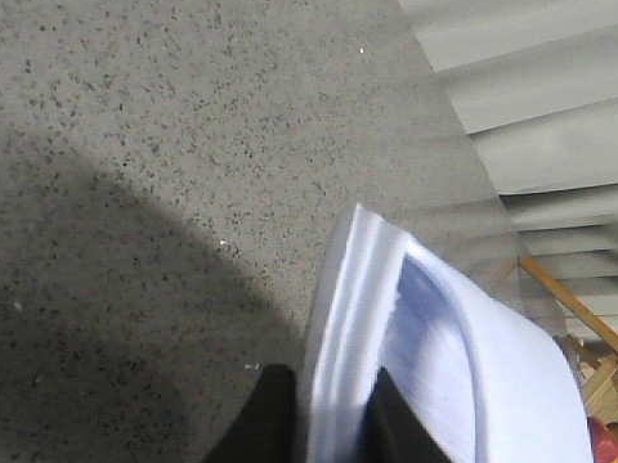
The spot at [250, 1] — depth (m)? A rough figure will do. Use a full sentence.
The estimated depth of the spot at [250, 1] from the camera is 0.34m.

Tell me the distance from the viewpoint to the spot at [278, 264]. Give it in m. A rough figure will do. Use a full sentence.
Along the camera's viewing axis, the spot at [278, 264] is 0.34m out.

Please report the distance between the lens and the spot at [198, 322]. Give it in m. A rough figure will do. Tell me briefly.
The scene depth at the spot at [198, 322] is 0.28m.

